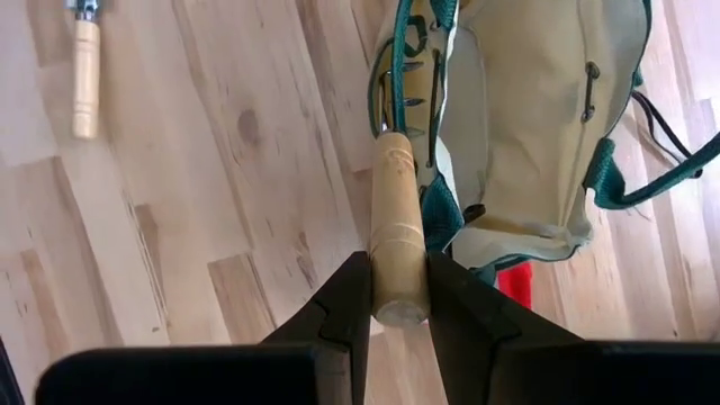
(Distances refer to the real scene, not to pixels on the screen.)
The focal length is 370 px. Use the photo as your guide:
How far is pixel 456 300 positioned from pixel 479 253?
105 millimetres

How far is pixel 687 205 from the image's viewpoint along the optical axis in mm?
335

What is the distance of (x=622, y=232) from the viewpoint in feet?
1.097

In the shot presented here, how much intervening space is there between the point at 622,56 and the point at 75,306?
427 mm

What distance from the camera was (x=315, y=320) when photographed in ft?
0.212

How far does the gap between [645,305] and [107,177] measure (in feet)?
1.634

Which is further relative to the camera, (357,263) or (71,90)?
(71,90)

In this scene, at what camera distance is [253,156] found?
311 mm

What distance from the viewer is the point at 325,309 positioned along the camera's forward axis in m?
0.068

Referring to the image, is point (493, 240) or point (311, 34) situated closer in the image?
point (493, 240)

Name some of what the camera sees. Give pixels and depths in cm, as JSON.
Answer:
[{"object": "wooden-handled hand rake", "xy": [396, 214], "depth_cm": 11.2}]

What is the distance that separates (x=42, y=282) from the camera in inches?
12.16

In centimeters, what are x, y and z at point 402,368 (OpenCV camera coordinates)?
(3.2, 15.2, 33.4)

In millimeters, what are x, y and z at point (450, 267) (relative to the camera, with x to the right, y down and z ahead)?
(21, 16, 91)

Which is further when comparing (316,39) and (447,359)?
(316,39)

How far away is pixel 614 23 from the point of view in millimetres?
162

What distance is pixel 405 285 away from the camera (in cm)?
9.1

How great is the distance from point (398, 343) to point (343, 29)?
0.280 metres
